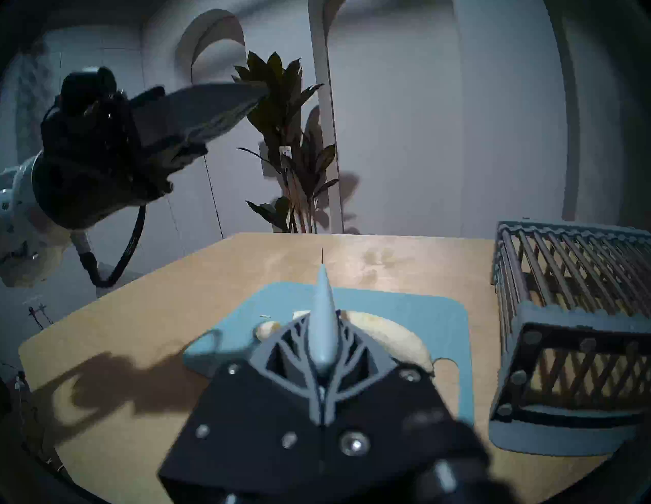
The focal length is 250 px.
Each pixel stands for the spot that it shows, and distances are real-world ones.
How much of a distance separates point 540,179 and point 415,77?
34.41 inches

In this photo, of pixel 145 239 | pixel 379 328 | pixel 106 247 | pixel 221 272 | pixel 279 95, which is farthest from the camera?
pixel 145 239

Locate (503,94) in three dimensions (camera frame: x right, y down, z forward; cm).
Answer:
(86.2, -76.0, 102.6)

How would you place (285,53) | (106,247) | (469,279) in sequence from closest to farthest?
1. (469,279)
2. (285,53)
3. (106,247)

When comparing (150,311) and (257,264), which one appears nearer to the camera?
(150,311)

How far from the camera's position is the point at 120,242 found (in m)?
1.89

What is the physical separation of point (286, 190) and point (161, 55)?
1.73 meters

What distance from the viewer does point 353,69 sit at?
56.33 inches

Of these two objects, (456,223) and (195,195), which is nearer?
(456,223)

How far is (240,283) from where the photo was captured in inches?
16.16

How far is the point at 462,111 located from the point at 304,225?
45.11 inches

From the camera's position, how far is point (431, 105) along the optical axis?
132.6 cm

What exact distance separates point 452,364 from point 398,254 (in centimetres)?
26.1

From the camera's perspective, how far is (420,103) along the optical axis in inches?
53.05

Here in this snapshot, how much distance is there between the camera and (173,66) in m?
1.75

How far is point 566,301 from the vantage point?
0.14m

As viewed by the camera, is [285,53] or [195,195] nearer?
[285,53]

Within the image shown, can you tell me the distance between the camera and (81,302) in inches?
63.08

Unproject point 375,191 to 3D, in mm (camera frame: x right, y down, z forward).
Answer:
(336, -404, 1652)

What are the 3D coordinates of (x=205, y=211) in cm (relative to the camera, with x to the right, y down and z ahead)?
(-113.5, -38.4, 227.9)

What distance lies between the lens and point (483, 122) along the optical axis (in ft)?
3.67

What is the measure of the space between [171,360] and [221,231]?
2374 mm

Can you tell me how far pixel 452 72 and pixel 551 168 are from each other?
0.73 m
